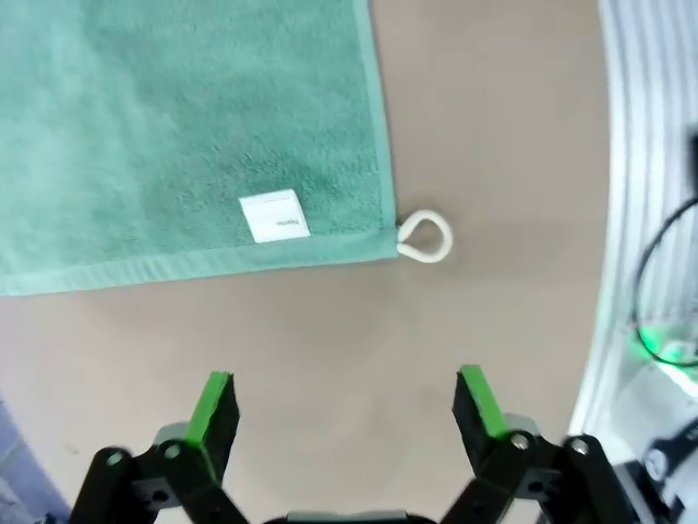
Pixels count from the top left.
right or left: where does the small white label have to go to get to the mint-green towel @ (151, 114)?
left
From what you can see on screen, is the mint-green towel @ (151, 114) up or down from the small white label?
up
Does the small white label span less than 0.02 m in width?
nope
